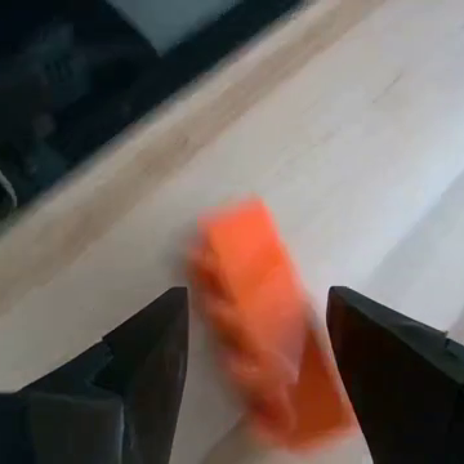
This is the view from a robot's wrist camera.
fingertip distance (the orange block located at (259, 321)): 0.009 metres
